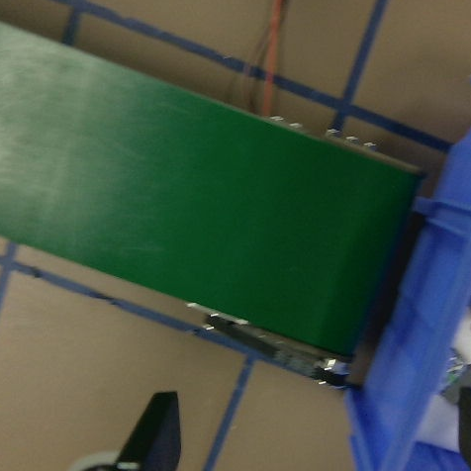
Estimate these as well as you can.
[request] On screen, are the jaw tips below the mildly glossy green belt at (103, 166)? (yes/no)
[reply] Yes.
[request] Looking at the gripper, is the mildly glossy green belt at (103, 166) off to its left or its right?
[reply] Left.
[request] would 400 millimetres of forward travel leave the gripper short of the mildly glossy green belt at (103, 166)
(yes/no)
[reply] no
